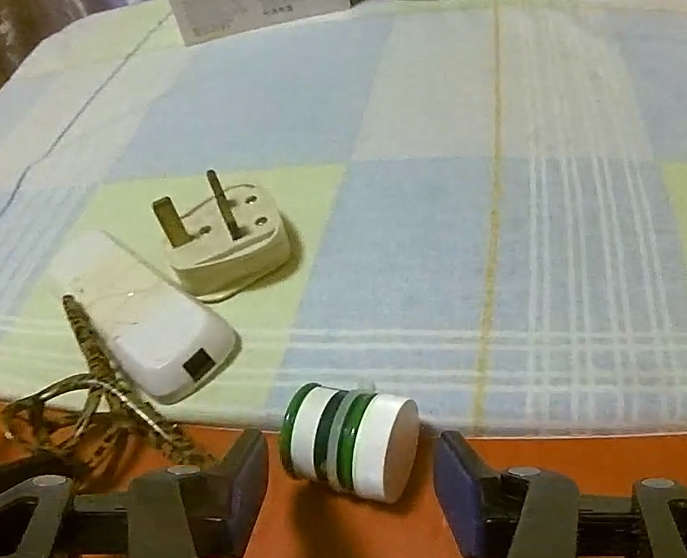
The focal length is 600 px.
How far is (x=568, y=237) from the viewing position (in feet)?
0.764

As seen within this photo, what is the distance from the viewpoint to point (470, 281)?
0.228 meters

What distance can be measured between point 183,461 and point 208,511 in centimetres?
11.1

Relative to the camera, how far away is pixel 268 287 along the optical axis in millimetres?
249

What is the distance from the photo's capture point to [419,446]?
0.187 m

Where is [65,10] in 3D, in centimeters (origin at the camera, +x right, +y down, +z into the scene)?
(-75.3, -73.6, 143.2)

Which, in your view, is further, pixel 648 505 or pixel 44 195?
pixel 44 195

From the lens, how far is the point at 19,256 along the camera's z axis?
0.308m

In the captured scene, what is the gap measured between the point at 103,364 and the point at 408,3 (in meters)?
0.337

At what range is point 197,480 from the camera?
0.330ft

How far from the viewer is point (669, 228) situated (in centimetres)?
22.5

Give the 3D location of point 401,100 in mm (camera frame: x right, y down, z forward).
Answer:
(32, -97, 325)

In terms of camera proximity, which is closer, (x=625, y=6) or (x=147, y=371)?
(x=147, y=371)

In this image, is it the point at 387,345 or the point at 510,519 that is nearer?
the point at 510,519

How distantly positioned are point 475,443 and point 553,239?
9.3cm

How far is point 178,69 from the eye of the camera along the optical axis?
0.422 metres

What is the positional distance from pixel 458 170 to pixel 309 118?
0.329 feet
